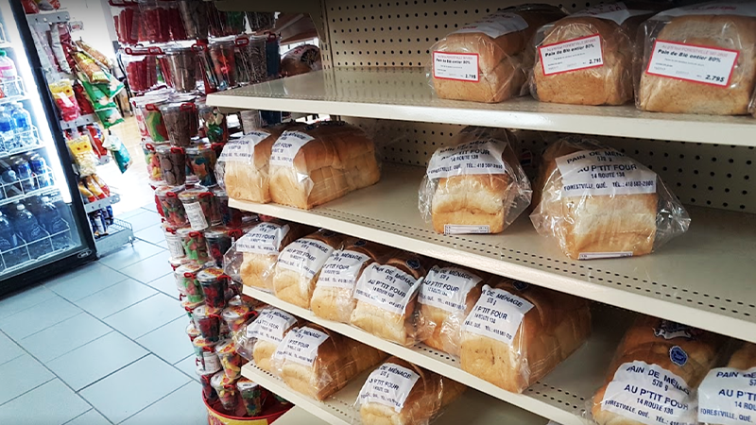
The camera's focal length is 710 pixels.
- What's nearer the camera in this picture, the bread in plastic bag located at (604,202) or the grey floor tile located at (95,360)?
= bread in plastic bag
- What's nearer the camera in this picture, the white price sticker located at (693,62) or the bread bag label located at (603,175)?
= white price sticker
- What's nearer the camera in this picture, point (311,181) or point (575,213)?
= point (575,213)
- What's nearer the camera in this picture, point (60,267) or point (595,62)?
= point (595,62)
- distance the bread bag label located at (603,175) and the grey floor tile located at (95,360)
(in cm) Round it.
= 164
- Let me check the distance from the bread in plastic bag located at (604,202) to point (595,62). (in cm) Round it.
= 17
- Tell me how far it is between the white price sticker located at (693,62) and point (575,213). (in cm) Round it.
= 23
